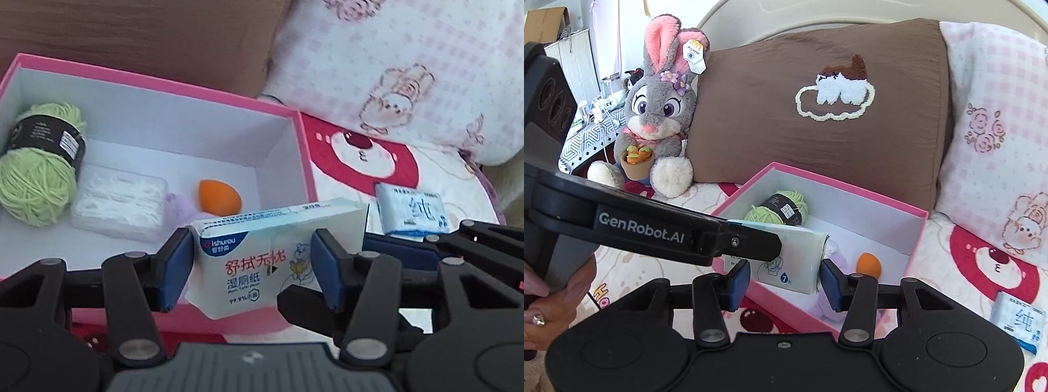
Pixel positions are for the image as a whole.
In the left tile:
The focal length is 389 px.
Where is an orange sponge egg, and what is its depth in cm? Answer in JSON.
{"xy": [220, 196], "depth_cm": 38.7}
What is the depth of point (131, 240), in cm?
34.8
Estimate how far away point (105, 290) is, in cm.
7.8
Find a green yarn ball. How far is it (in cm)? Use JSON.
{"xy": [39, 164], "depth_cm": 28.6}
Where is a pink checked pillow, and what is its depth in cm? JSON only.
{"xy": [429, 9], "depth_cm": 45.2}
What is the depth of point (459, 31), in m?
0.484
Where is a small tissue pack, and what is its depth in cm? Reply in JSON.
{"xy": [413, 214], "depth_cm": 49.4}
